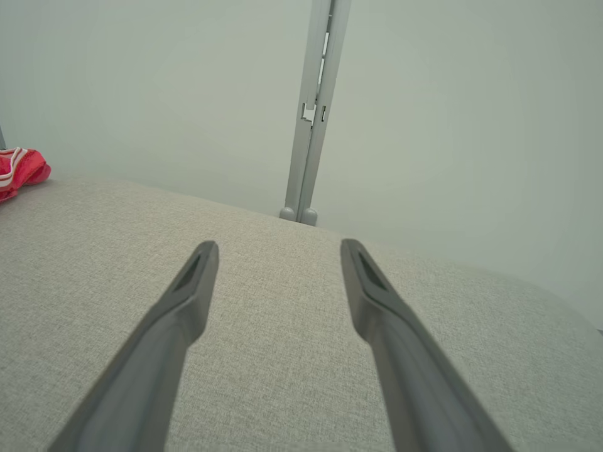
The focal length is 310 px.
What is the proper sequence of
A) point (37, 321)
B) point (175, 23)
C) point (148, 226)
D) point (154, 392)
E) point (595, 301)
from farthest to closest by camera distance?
point (595, 301), point (175, 23), point (148, 226), point (37, 321), point (154, 392)

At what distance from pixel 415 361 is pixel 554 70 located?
754 mm

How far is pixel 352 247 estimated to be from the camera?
0.332ft

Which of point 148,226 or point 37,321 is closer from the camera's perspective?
point 37,321

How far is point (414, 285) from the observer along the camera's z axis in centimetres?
37.8

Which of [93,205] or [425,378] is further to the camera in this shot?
[93,205]

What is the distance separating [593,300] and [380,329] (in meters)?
0.982

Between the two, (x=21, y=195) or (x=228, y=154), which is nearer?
(x=21, y=195)

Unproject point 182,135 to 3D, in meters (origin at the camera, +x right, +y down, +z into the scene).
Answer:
(-0.301, -0.231, 0.761)

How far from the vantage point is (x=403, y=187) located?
737 mm

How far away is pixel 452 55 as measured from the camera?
610 mm

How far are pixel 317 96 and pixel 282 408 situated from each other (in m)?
0.619

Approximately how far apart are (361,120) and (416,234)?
0.302 meters

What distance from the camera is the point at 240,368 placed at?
9.23 inches

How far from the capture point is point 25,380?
0.640 ft

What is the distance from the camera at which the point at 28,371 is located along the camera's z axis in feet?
0.656

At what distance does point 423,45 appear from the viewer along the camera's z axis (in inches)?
24.01

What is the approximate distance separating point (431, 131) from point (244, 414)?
0.648m

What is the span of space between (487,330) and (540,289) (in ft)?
0.593

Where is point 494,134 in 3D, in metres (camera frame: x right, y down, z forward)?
(0.386, -0.185, 0.658)

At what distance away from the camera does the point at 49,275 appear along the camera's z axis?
27.6cm

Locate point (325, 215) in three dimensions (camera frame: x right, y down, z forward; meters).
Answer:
(0.060, -0.027, 0.805)

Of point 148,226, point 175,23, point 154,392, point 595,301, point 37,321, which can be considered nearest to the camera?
point 154,392
